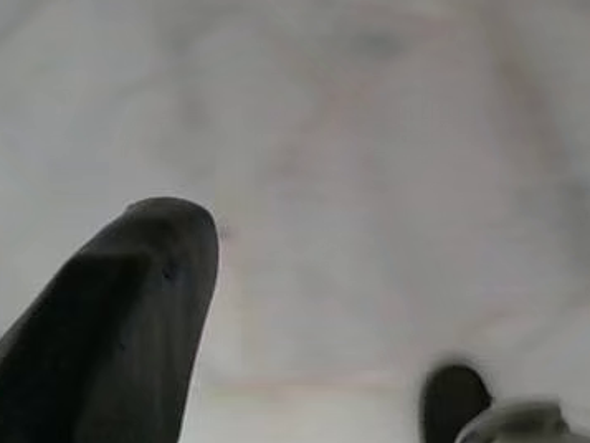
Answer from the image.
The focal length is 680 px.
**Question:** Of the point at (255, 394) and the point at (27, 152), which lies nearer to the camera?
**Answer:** point at (255, 394)

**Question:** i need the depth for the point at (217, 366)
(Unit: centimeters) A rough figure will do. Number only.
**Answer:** 67

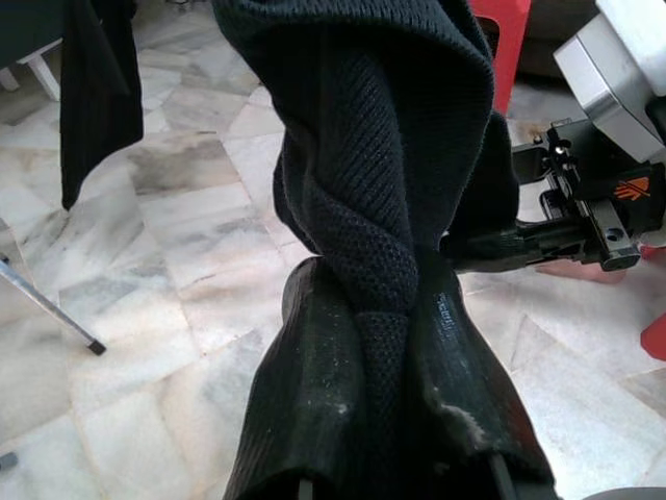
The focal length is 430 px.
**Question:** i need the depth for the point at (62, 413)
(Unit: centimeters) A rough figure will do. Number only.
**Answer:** 88

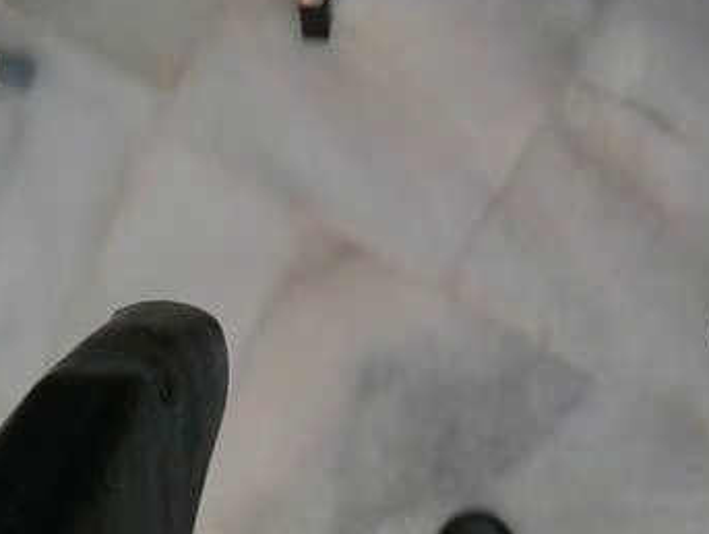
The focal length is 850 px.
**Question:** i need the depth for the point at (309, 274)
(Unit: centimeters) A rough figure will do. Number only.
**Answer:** 67

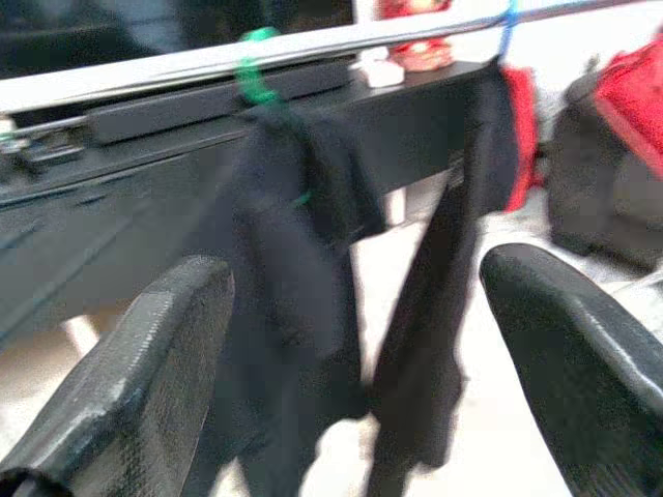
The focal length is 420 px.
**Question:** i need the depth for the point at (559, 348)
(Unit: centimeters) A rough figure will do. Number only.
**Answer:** 7

